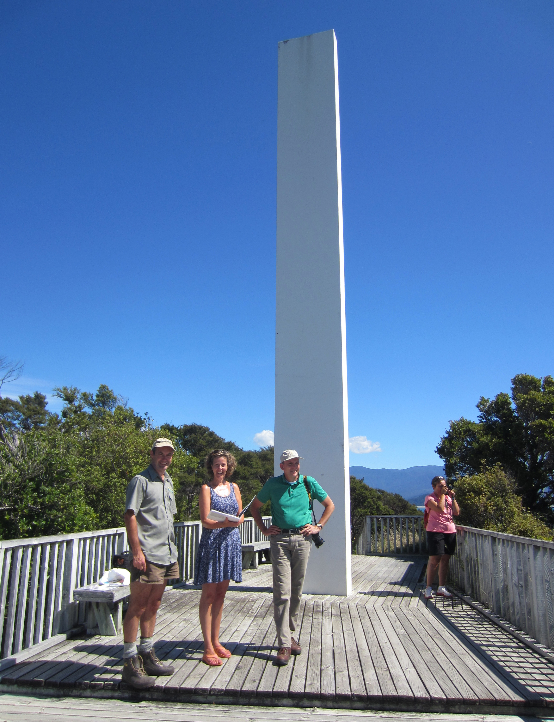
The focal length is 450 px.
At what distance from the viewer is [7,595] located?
12.9 feet

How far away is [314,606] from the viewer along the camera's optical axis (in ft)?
14.3

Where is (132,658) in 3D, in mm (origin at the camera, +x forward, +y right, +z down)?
(2551, -812, 1668)

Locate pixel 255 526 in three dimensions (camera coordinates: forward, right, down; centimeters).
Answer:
(960, -44, 350)

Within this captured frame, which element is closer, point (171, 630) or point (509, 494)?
point (171, 630)

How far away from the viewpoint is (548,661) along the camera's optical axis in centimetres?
296

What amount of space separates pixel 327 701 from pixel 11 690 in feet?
5.84

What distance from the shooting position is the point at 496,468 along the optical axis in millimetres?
11320

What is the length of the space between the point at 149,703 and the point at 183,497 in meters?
21.6

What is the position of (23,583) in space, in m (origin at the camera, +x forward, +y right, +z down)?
(3.01, -1.68, 1.47)

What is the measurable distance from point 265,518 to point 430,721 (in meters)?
7.09

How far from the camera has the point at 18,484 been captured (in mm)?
4379

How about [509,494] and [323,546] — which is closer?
[323,546]

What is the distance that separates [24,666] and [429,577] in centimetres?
371

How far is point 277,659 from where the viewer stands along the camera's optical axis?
281cm

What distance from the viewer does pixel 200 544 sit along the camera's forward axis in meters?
2.96

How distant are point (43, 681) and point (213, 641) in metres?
0.98

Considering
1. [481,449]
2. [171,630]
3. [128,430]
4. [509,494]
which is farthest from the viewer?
[481,449]

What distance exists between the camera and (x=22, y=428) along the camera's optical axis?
97.0 ft

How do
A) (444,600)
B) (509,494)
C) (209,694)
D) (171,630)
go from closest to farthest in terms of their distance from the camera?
(209,694), (171,630), (444,600), (509,494)

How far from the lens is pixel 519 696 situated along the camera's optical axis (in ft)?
7.80

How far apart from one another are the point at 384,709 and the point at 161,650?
1.51 meters

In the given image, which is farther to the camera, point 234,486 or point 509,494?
point 509,494
